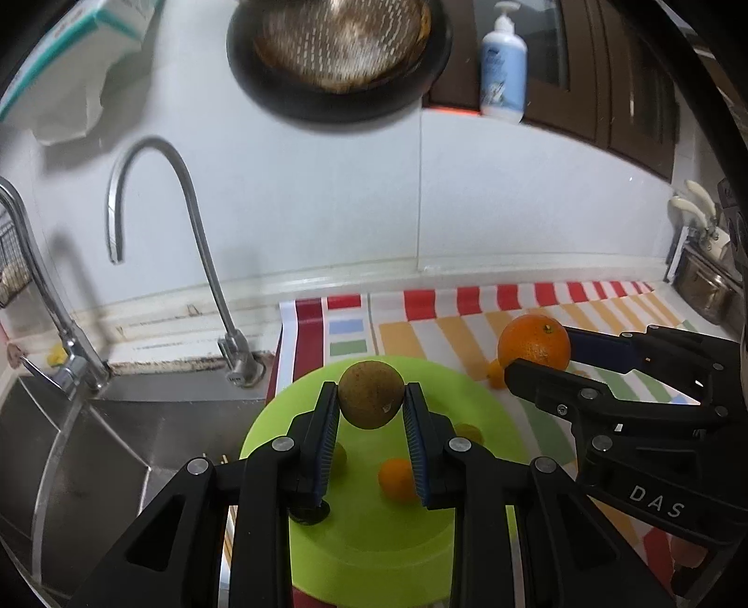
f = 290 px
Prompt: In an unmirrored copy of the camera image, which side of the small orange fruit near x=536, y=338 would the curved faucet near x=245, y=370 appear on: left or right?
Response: left

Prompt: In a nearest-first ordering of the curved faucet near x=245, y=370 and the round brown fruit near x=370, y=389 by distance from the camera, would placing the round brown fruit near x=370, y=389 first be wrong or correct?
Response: correct

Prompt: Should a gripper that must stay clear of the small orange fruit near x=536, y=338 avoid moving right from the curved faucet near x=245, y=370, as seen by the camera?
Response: yes

